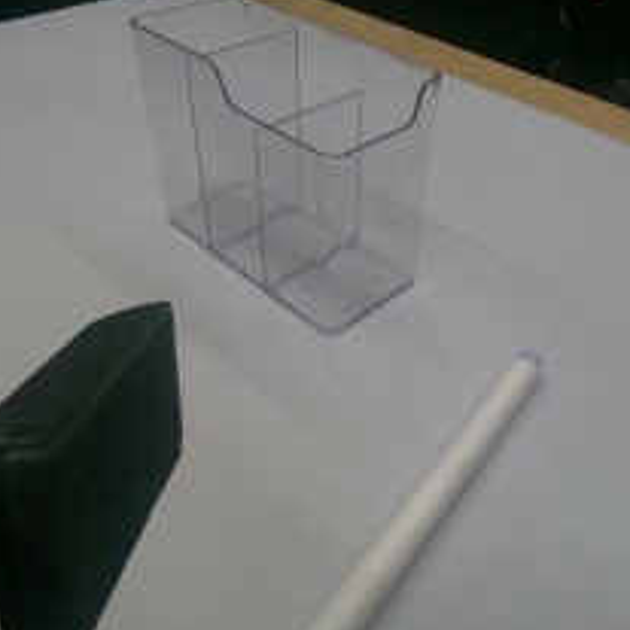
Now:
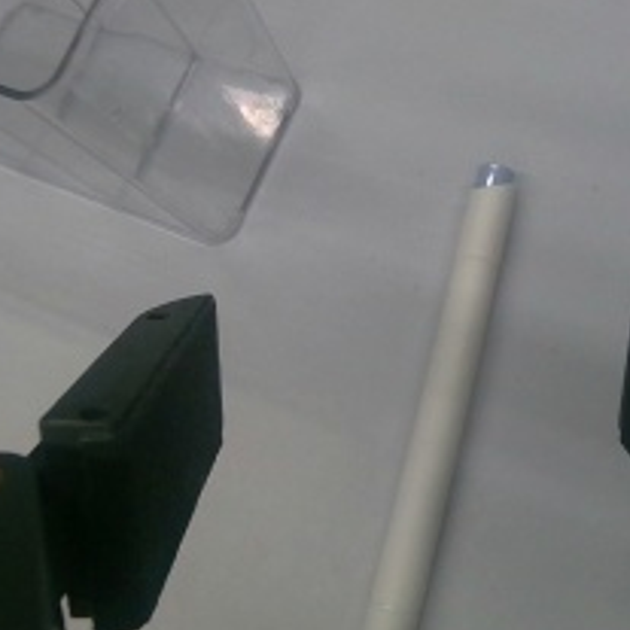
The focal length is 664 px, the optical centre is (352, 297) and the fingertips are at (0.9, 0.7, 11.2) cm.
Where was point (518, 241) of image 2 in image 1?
[533, 401]
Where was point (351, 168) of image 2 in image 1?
[432, 330]
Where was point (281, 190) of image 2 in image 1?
[380, 324]
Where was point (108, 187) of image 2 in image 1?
[263, 279]
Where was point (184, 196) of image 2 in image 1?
[311, 303]
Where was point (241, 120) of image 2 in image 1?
[369, 280]
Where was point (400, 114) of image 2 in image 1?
[475, 315]
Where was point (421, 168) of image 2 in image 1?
[480, 344]
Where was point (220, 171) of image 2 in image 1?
[343, 299]
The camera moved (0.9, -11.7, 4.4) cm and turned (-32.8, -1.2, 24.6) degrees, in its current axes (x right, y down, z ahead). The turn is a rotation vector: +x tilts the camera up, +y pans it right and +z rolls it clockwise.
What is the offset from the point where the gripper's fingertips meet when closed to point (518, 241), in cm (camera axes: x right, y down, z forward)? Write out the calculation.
In image 1: (533, 401)
Lens distortion: small
Corrected for the turn = (533, 401) rotated by (32.8, 1.2, -24.6) degrees = (511, -90)
Shift in y = -90 - 241 = -331 px
Pixels from centre = -90 - 297 = -387 px
Depth = (focal length * move down - pixels from centre * move ahead) / shift = (664 * (-11.7) - (-387) * 4.4) / (-331) = (-7768.8 - (-1702.8)) / (-331) = -6066 / (-331) = 18.3 cm
Right of the camera = (x - centre x) * depth / focal length = (518 - 352) * 18.3 / 664 = 4.6 cm
Down from the camera = (y - centre y) * depth / focal length = (241 - 297) * 18.3 / 664 = -1.5 cm
From the fingertips = (right, down, depth) - fingertips = (4.6, -1.5, 18.3) - (0.9, 0.7, 11.2) = (3.7, -2.2, 7.1) cm
If I closed now, would that point be between the fingertips? no
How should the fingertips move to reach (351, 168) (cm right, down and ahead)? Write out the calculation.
In image 1: (432, 330)
Lens distortion: small
Corrected for the turn = (432, 330) rotated by (32.8, 1.2, -24.6) degrees = (376, -122)
Shift in y = -122 - 168 = -290 px
Pixels from centre = -122 - 297 = -419 px
Depth = (focal length * move down - pixels from centre * move ahead) / shift = (664 * (-11.7) - (-419) * 4.4) / (-290) = (-7768.8 - (-1843.6)) / (-290) = -5925.2 / (-290) = 20.4 cm
Right of the camera = (x - centre x) * depth / focal length = (351 - 352) * 20.4 / 664 = 0.0 cm
Down from the camera = (y - centre y) * depth / focal length = (168 - 297) * 20.4 / 664 = -4.0 cm
From the fingertips = (right, down, depth) - fingertips = (0.0, -4.0, 20.4) - (0.9, 0.7, 11.2) = (-0.9, -4.7, 9.2) cm
If I closed now, would that point be between the fingertips? no
